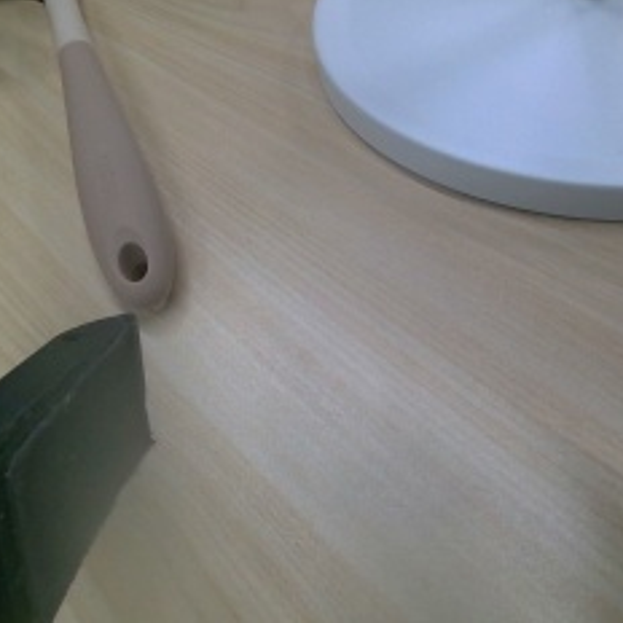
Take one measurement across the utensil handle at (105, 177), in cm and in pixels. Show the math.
True size ≈ 2.1 cm
Opposite edges: (78, 186), (147, 164)
Size in pixels = √((147 − 78)² + (186 − 164)²) = 72 px
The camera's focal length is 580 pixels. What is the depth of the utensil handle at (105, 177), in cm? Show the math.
Depth = focal length × true size ÷ size in pixels = 580 × 2.1 ÷ 72 = 16.9 cm
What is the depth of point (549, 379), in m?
0.131
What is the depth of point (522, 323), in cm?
14.0
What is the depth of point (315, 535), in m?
0.119
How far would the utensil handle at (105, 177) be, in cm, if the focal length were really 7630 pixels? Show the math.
Depth = focal length × true size ÷ size in pixels = 7630 × 2.1 ÷ 72 = 222.5 cm
